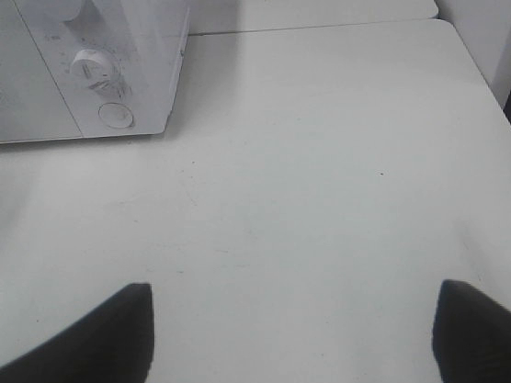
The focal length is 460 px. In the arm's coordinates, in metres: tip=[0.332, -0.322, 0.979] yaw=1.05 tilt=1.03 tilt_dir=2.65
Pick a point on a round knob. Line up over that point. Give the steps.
Round knob: at (93, 65)
Going straight down, the gripper lands: below the picture
Offset right in the picture ≈ -0.191 m
Offset up in the picture ≈ 0.321 m
Picture right, in the arm's axes = (cos(yaw), sin(yaw)) = (cos(1.05), sin(1.05)) = (0.498, 0.867)
Picture up, in the arm's axes = (-sin(yaw), cos(yaw)) = (-0.867, 0.498)
Move = offset right × picture right + offset up × picture up = -0.191 × (0.498, 0.867) + 0.321 × (-0.867, 0.498) = (-0.373, -0.006) m
Goal = tip + move = (0.332, -0.322) + (-0.373, -0.006) = (-0.041, -0.328) m
Length of the move = √((-0.373)² + (-0.006)²) = 0.373 m
Already lined up (within 0.02 m)? 0.373 ≥ 0.02, so no
